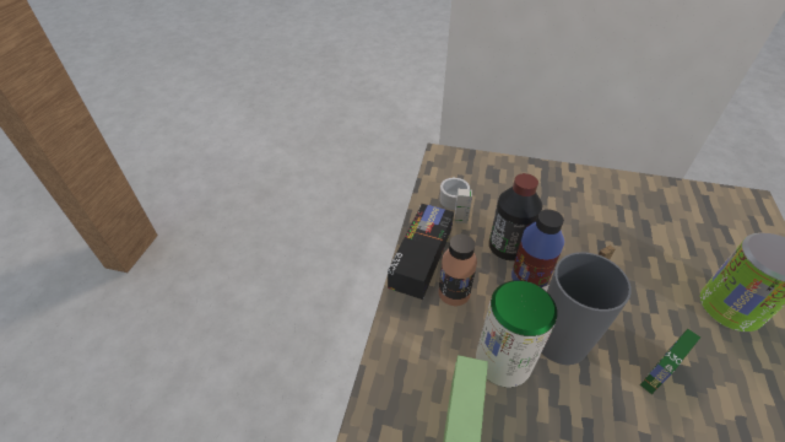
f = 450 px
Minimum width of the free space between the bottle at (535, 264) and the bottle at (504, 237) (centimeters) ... 0.7 cm
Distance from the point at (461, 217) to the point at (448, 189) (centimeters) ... 7.1 cm
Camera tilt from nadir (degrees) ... 44 degrees
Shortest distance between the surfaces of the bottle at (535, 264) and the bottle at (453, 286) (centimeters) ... 6.3 cm
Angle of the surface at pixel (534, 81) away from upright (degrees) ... 0 degrees
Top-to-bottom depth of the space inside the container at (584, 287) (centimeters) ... 11.5 cm
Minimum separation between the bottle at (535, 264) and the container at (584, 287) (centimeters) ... 3.6 cm
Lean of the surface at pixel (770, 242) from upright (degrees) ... 90 degrees
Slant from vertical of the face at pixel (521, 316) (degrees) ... 90 degrees
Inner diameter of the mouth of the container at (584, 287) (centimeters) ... 7.1 cm
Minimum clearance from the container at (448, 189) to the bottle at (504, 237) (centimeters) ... 6.8 cm
